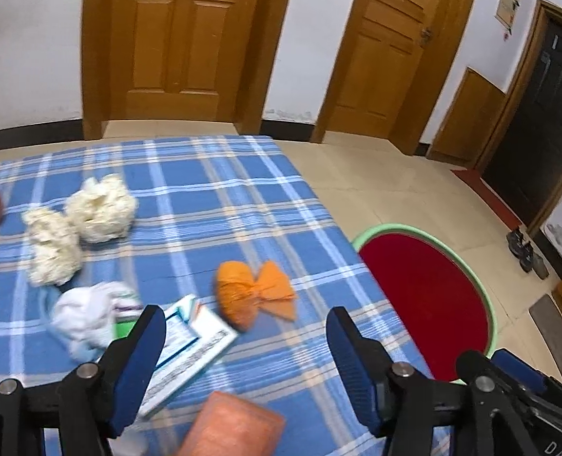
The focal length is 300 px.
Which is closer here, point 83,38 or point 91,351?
point 91,351

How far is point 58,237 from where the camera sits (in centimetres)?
17.9

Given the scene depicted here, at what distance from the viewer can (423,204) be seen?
167.5 centimetres

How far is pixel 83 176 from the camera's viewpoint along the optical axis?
0.982 feet

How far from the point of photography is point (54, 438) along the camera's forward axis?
115 mm

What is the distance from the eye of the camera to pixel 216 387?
0.603 feet

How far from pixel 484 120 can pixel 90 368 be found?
305.4 cm

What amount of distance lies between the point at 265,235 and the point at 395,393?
0.24 metres

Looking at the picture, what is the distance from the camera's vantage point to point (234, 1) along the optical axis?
1261 millimetres

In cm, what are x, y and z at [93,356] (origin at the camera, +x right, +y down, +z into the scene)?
(-12.1, 8.5, 15.5)

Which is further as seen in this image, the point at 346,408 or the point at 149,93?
the point at 149,93

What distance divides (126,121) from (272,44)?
3.107ft

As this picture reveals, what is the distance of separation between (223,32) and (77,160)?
1448 mm

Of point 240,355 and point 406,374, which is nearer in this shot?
point 406,374

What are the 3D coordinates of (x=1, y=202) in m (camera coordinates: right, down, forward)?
(-0.292, -0.030, 0.212)

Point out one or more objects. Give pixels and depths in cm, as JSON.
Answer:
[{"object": "orange crumpled paper", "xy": [253, 296], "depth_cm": 23.0}, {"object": "table", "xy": [204, 203], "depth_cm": 31.6}, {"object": "printed box", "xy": [190, 350], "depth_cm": 18.1}, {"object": "white wad", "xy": [87, 320], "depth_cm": 15.5}, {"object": "pink packet", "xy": [231, 437], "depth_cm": 12.6}]

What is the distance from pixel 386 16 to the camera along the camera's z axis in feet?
5.05

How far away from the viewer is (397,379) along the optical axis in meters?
0.07
